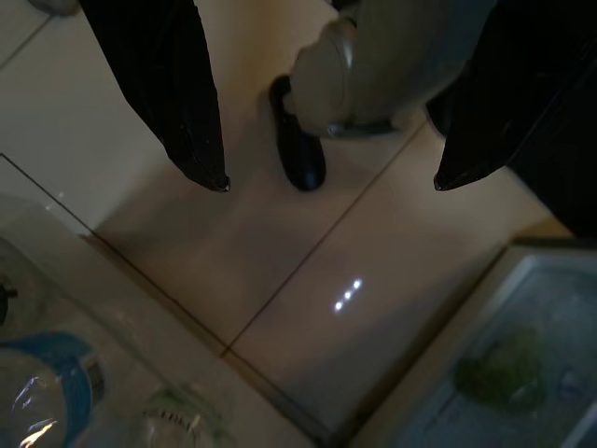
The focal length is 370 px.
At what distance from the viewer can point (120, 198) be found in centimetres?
60.4

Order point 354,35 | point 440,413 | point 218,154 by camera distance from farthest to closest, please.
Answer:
point 440,413 → point 354,35 → point 218,154

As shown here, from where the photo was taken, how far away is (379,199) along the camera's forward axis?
65.6 cm

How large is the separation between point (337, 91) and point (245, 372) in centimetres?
50.3

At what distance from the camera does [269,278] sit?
0.636 meters

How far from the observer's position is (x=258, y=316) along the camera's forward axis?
2.076 ft

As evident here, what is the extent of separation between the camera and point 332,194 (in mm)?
650

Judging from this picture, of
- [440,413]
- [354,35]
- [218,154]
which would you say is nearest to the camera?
[218,154]

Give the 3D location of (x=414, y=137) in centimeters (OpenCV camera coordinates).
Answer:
(21.5, -17.1, 66.5)

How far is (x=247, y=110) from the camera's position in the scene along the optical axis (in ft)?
2.087

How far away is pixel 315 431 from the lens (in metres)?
0.646

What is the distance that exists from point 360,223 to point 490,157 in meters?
0.565

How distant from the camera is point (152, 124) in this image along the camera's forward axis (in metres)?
0.082

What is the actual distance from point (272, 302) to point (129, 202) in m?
0.293

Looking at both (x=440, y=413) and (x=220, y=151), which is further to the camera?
(x=440, y=413)

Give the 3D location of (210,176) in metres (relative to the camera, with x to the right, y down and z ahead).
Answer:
(-0.024, -0.015, 0.102)

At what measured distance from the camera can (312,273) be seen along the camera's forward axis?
0.644m

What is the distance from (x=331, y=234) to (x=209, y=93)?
1.853ft

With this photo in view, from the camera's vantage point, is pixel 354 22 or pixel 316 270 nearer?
pixel 354 22

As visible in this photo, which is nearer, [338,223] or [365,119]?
[365,119]

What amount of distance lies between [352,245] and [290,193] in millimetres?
142

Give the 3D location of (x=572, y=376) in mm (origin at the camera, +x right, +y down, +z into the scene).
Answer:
(332, 174, 435)
